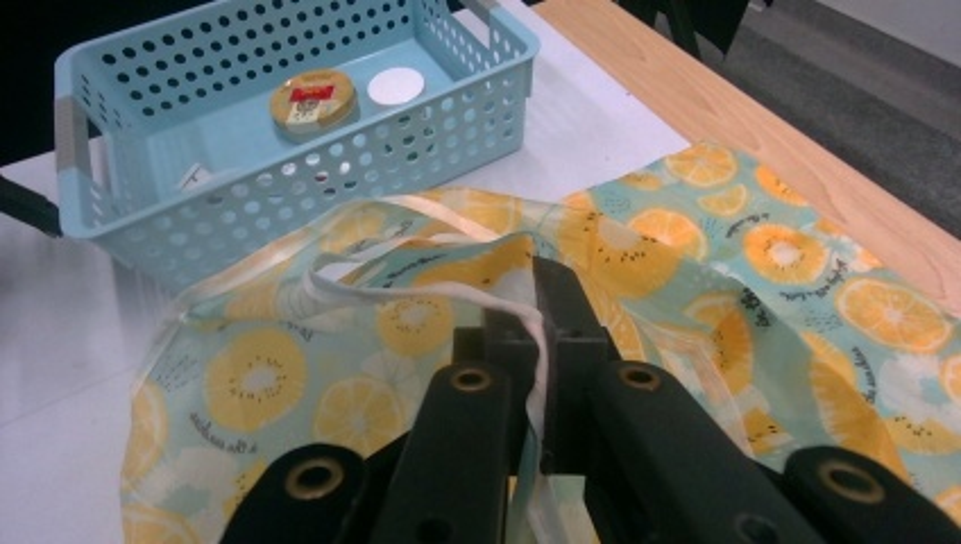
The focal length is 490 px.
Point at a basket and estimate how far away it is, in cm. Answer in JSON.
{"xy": [171, 82], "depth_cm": 40.5}
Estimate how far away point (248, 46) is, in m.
0.410
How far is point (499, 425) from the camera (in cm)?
6.3
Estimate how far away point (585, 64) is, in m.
0.432
